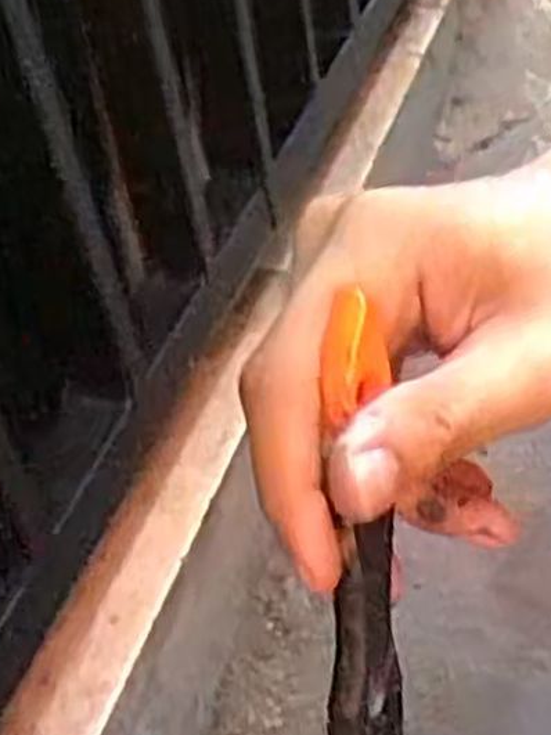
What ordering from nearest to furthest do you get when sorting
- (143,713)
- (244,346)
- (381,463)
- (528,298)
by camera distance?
1. (381,463)
2. (528,298)
3. (143,713)
4. (244,346)

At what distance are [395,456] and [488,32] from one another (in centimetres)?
92.3

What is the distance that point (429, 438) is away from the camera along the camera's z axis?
236 millimetres

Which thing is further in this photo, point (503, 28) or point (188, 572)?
point (503, 28)

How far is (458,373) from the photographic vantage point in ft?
0.82

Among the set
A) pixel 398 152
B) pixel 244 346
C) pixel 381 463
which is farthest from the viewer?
pixel 398 152

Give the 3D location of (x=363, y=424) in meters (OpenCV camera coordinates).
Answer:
(0.019, 0.013, 0.233)

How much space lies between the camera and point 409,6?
101.4 centimetres

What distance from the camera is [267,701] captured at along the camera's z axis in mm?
643

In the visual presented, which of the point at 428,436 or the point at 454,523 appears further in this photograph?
the point at 454,523

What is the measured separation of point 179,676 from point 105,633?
5.0 centimetres

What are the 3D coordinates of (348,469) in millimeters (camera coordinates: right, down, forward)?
(16, 22, 226)

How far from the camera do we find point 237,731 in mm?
629

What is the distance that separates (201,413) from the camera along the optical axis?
688 millimetres

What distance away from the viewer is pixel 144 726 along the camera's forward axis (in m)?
0.55

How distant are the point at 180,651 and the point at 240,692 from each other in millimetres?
74

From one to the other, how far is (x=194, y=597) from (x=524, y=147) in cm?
58.2

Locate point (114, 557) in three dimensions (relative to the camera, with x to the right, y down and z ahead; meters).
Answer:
(-0.088, 0.105, 0.596)

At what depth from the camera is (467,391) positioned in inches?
9.63

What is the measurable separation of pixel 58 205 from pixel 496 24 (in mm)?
656

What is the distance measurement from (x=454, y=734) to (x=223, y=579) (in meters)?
0.17

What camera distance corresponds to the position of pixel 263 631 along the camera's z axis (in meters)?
0.67

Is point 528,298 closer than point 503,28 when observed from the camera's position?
Yes
